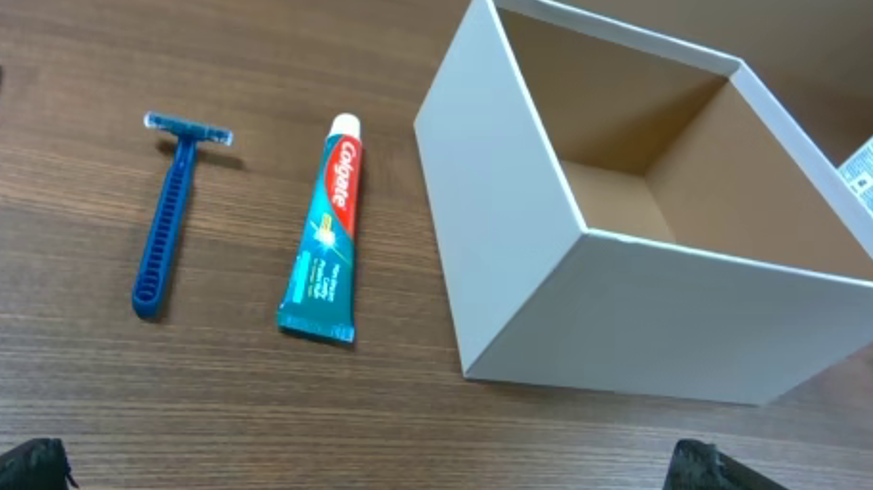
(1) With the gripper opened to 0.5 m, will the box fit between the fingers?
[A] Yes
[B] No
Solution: A
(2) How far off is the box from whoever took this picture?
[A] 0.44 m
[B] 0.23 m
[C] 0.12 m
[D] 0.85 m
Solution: B
